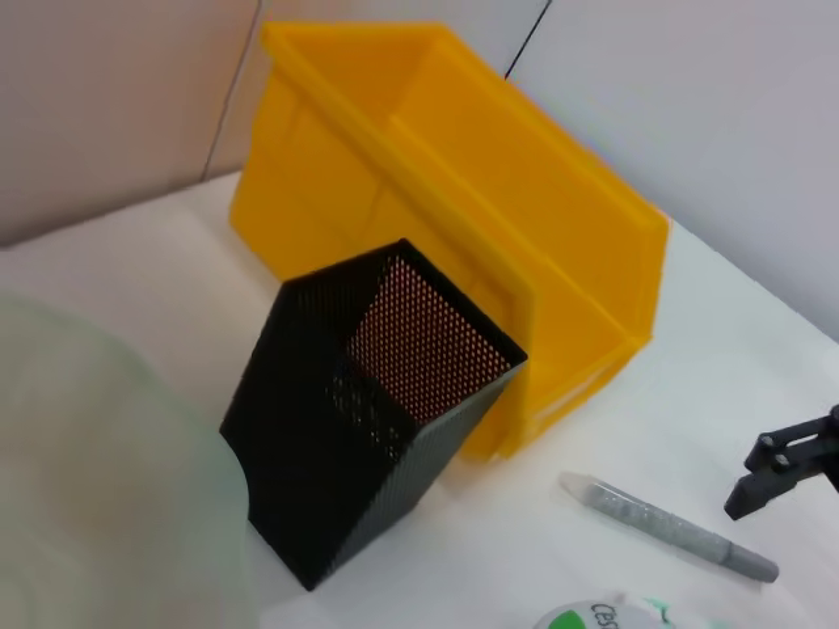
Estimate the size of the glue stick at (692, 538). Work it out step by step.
Physical size ≈ 12.7 cm
Endpoints: (560, 478), (775, 577)
Size in pixels = √((775 - 560)² + (577 - 478)²) = 237 px
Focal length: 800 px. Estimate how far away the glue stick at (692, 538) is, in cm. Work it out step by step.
Depth = focal length · physical size / size in pixels = 800 · 12.7 / 237 = 42.9 cm
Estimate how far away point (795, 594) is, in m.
0.448
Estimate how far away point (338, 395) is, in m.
0.276
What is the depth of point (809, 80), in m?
0.665
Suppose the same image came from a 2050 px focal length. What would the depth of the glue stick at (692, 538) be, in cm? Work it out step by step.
Depth = focal length · physical size / size in pixels = 2050 · 12.7 / 237 = 109.9 cm
